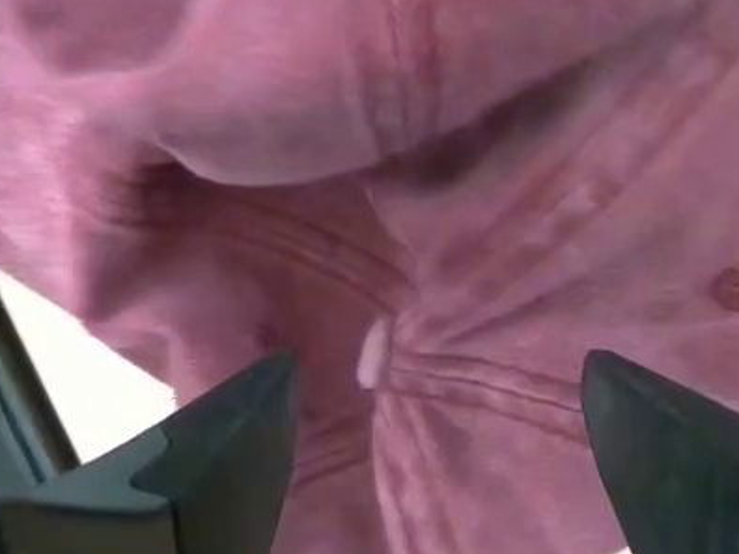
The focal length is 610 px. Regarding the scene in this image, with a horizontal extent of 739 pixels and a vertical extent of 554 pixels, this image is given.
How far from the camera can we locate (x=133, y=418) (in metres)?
0.228

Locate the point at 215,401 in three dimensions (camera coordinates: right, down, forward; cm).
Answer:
(-2.1, 1.7, 8.2)

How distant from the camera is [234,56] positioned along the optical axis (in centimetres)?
11.3

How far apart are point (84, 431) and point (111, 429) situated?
0.013 m

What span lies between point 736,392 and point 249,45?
0.404 feet

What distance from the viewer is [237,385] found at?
89mm

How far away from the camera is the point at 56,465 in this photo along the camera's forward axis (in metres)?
0.244

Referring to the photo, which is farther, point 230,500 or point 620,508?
point 620,508

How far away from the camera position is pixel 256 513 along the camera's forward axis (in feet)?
0.265

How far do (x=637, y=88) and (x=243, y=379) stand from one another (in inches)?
3.72

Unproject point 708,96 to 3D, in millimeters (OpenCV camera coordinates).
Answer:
(67, -36, 119)

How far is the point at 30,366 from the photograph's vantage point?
24.3cm

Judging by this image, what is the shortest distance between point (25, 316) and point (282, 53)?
179mm

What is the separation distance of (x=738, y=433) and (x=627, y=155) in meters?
0.067

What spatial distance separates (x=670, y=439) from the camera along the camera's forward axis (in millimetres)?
78

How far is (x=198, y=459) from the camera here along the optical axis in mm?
67

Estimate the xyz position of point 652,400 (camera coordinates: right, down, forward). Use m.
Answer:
(0.039, 0.017, 0.083)

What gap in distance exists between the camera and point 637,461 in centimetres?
8.7
